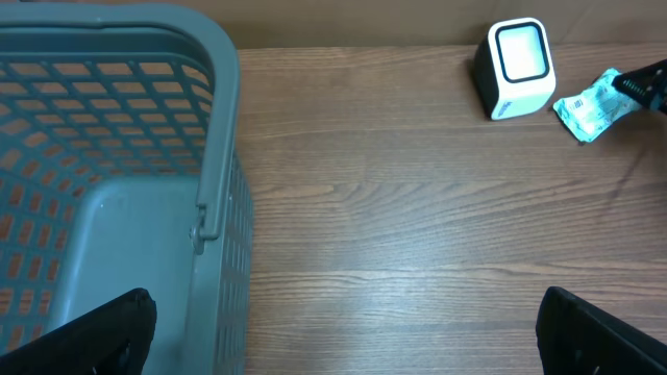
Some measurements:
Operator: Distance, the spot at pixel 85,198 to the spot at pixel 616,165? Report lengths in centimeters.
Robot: Around 77.4 centimeters.
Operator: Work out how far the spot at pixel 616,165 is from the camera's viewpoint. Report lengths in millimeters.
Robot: Around 509 millimeters.
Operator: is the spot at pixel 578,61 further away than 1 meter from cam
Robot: No.
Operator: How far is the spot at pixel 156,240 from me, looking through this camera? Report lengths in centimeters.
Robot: Around 46.1 centimeters.
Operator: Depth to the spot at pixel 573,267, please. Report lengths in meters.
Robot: Around 0.458 meters.
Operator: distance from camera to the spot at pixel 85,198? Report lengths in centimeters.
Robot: Around 46.3 centimeters.
